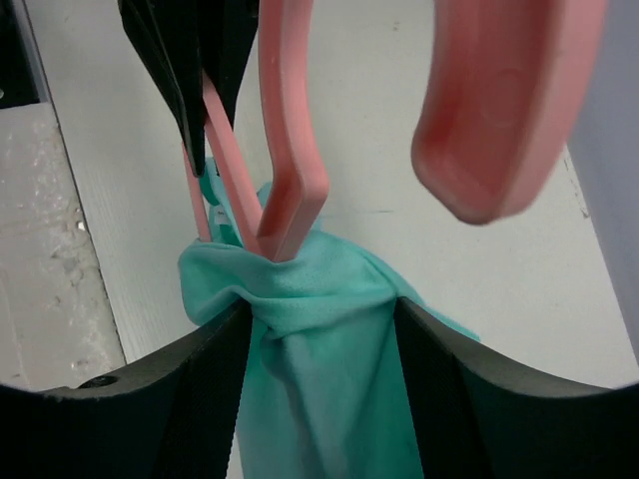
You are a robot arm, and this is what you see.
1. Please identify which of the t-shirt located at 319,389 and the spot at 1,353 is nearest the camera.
t-shirt located at 319,389
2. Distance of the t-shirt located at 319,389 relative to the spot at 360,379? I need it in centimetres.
1.5
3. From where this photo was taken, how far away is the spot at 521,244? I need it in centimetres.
59.2
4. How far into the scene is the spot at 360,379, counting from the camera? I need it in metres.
0.137
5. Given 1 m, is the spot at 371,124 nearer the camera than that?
yes
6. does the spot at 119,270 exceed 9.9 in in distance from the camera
yes
